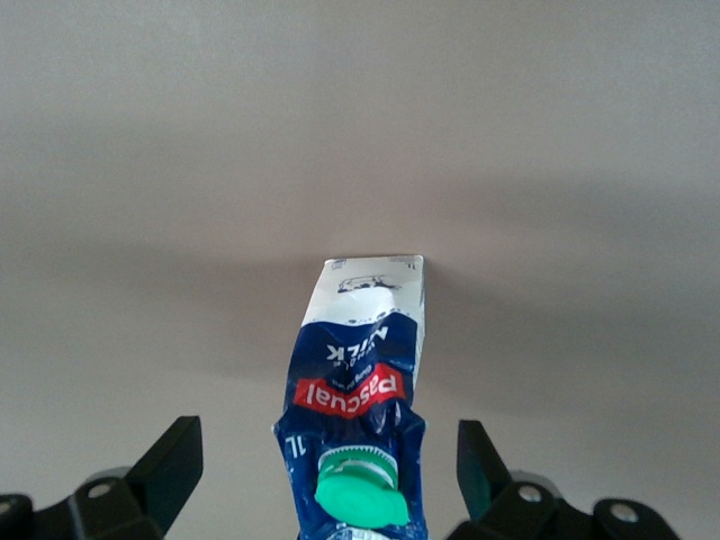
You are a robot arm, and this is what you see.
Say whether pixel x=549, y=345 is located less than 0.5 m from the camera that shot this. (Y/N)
Y.

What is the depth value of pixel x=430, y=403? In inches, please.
I'd say 14.8 in.

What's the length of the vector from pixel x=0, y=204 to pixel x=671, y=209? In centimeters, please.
Just about 50.3 cm.

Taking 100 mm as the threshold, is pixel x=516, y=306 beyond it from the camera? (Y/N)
Y.

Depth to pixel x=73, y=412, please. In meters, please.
0.418 m or so.

